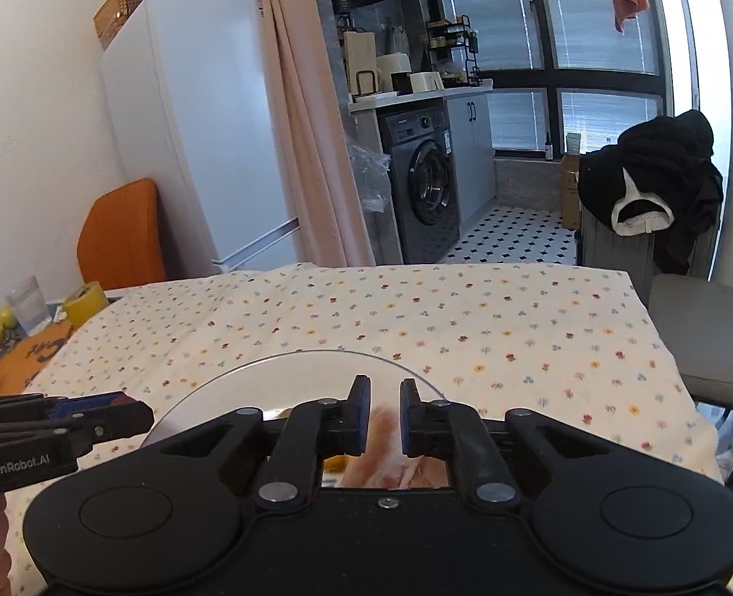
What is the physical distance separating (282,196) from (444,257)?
3.573ft

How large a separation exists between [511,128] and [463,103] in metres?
0.608

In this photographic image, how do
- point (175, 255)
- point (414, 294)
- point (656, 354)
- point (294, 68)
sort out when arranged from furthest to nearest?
1. point (175, 255)
2. point (294, 68)
3. point (414, 294)
4. point (656, 354)

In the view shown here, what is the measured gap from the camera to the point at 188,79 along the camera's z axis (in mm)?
780

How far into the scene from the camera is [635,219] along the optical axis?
0.754 meters

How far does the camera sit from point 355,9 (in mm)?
1776

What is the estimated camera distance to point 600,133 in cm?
192.9

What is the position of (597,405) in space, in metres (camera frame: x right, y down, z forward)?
(0.150, 0.071, 0.201)

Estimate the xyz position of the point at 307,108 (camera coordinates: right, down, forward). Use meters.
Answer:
(-0.193, -0.598, 1.058)

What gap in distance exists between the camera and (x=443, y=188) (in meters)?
1.855

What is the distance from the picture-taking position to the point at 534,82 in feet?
6.566

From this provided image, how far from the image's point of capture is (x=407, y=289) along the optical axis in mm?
377

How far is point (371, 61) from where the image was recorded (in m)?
1.421

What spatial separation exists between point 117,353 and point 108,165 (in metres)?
1.104

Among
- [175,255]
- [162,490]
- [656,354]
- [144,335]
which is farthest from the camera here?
[175,255]

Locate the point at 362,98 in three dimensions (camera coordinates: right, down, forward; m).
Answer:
(-0.027, -0.826, 1.379)

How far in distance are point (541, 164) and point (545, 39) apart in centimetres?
89.0

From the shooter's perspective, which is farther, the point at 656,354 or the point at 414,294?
the point at 414,294

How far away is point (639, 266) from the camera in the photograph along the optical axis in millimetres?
822

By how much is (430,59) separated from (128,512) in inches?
111.52

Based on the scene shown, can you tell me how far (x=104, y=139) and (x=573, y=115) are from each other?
2622 mm

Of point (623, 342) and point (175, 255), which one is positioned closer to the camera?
point (623, 342)

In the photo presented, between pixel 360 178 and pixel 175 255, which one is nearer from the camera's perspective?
pixel 175 255
